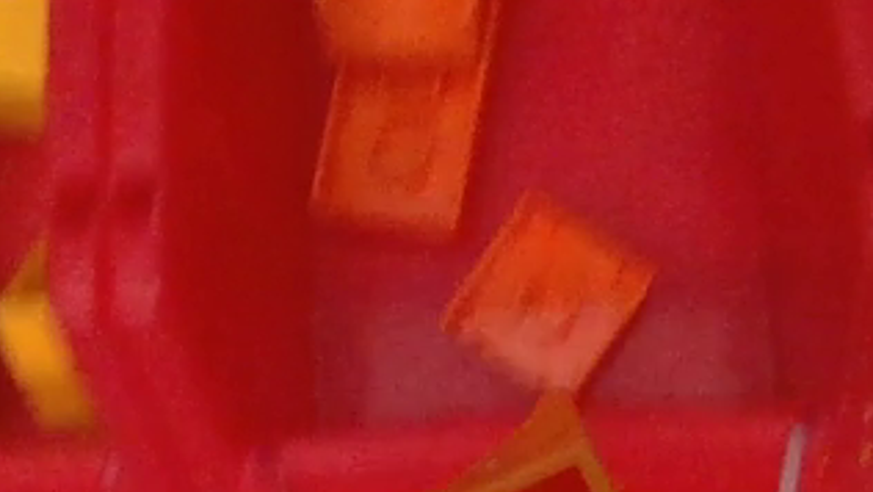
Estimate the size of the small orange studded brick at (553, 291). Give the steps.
True size ≈ 3.4 cm
Opposite edges: (503, 367), (594, 231)
Apparent size = √((594 - 503)² + (367 - 231)²) = 164 px
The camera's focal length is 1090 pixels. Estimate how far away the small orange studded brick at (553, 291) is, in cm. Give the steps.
Depth = focal length × true size / apparent size = 1090 × 3.4 / 164 = 22.6 cm
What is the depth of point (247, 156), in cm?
20.0
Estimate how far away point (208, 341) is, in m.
0.178
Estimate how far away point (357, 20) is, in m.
0.219
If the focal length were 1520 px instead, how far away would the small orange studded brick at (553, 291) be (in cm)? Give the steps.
Depth = focal length × true size / apparent size = 1520 × 3.4 / 164 = 31.5 cm
